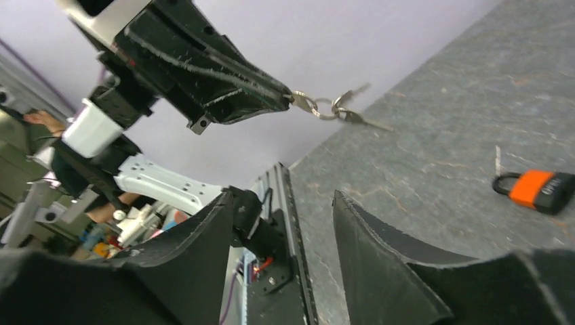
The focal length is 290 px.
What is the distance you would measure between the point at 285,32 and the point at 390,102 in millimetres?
294

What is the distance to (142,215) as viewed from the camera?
1371 mm

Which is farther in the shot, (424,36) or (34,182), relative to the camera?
(424,36)

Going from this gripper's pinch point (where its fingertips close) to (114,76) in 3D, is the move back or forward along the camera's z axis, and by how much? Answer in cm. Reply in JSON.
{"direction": "forward", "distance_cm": 17.0}

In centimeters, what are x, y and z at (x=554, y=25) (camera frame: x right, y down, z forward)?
(44.1, -22.7, 47.8)

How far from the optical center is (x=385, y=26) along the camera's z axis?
70.5cm

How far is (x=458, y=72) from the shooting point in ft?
1.853

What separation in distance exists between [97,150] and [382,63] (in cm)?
66.0

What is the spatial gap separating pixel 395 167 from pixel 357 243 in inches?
17.35

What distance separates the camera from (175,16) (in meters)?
0.207

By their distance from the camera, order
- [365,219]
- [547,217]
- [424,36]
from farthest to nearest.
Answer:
[424,36] > [547,217] > [365,219]

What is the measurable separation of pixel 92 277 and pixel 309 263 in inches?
18.68

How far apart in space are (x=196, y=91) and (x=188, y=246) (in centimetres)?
17.1

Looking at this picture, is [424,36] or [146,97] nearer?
[146,97]

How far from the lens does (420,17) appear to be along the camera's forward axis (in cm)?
70.3

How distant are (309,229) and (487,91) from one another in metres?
0.383

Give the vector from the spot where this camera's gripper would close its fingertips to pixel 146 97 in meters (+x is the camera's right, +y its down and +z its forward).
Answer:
(-0.159, -0.094, 0.186)

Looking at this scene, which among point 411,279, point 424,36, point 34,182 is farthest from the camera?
point 424,36

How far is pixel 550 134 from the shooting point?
358mm

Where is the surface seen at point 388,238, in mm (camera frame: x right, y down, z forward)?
(30, 22, 86)

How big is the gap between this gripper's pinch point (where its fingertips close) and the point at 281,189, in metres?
0.580

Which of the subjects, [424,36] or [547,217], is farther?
[424,36]

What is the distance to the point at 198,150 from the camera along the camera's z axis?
2.630 feet

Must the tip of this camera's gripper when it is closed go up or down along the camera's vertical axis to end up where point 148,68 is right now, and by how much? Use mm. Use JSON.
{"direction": "up", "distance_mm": 88}

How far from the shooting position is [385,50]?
0.732 metres

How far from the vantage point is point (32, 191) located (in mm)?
643

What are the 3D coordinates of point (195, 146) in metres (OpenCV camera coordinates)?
(-0.246, -0.046, 0.795)
